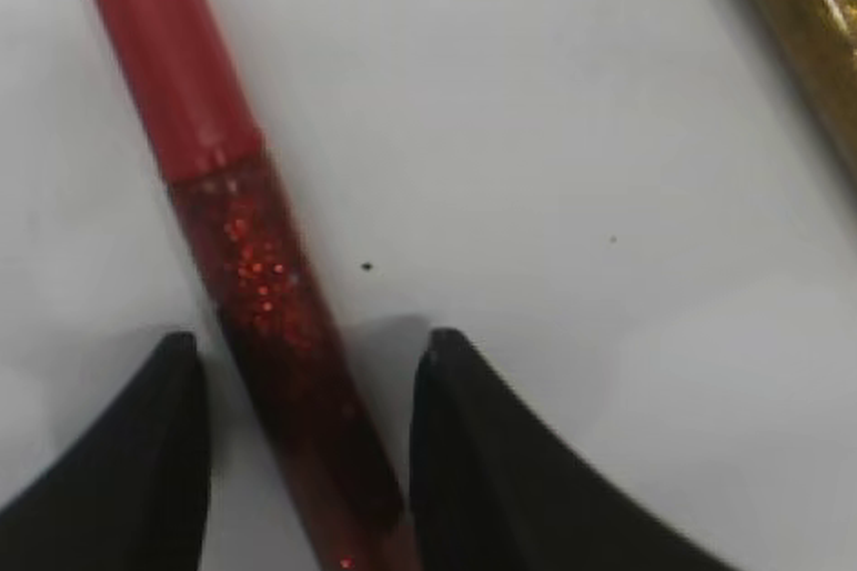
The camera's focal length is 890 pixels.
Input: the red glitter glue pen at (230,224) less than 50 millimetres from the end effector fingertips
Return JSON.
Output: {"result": true}
